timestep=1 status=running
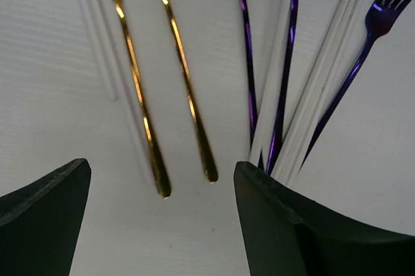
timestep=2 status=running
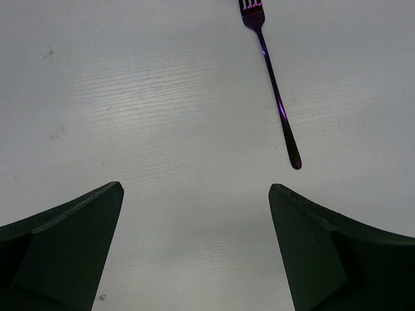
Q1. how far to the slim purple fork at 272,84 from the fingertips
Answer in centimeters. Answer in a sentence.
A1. I estimate 16.9 centimetres.

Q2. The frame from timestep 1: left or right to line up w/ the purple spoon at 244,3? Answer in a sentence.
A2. The answer is right.

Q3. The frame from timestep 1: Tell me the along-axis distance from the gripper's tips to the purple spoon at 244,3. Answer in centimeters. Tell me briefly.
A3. About 13.3 centimetres, forward only.

